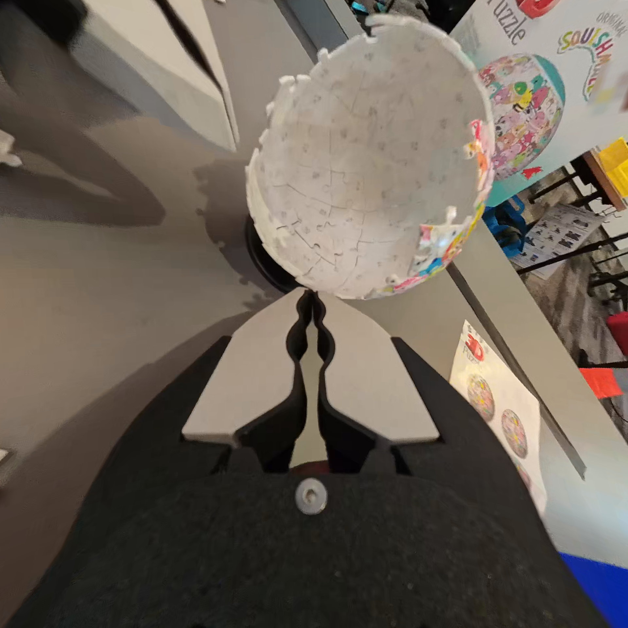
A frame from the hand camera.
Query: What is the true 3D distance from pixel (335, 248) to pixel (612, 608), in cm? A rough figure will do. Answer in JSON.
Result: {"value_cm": 29}
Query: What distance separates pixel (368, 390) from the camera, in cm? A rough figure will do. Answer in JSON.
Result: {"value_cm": 8}
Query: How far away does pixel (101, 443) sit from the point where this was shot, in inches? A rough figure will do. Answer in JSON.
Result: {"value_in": 4}
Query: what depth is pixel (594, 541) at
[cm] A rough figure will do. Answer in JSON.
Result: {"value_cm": 29}
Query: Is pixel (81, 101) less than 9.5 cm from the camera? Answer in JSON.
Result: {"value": false}
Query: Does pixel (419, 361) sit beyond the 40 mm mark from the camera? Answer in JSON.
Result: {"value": true}
